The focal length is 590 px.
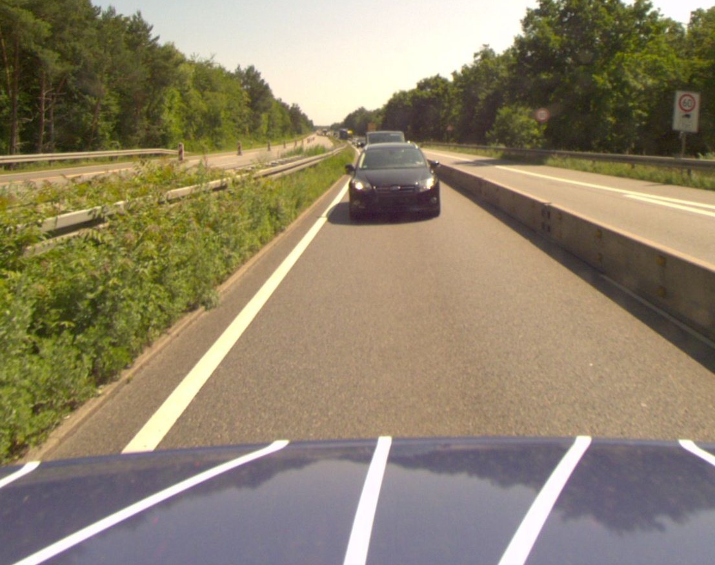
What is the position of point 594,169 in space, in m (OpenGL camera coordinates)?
(9.66, 4.51, -23.12)

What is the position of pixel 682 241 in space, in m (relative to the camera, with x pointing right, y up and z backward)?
(4.97, 0.62, -8.83)

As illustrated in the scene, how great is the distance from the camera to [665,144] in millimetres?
35661

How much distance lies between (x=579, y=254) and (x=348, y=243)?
3839 mm

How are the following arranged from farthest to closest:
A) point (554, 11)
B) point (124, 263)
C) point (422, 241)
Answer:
point (554, 11) → point (422, 241) → point (124, 263)

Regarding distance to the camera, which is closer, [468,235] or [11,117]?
[468,235]

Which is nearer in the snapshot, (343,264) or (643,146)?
(343,264)

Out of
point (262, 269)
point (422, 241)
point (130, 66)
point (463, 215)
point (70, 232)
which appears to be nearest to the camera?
point (70, 232)

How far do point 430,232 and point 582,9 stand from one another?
3063cm

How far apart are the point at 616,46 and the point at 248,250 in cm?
3233

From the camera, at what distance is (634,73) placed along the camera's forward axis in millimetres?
30562

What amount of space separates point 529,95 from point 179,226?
120 ft

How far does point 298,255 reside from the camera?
890cm

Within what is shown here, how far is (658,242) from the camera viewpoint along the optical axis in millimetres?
8801

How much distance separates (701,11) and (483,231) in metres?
50.3

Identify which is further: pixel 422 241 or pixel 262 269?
pixel 422 241

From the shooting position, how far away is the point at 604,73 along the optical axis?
34722 mm

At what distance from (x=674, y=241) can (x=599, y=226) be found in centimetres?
167

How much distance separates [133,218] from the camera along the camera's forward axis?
633 cm

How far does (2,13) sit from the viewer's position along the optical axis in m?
30.2

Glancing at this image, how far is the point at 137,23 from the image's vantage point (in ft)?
160

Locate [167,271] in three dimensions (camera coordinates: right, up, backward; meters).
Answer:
(-1.59, 0.12, -5.16)

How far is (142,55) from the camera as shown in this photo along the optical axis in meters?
42.9
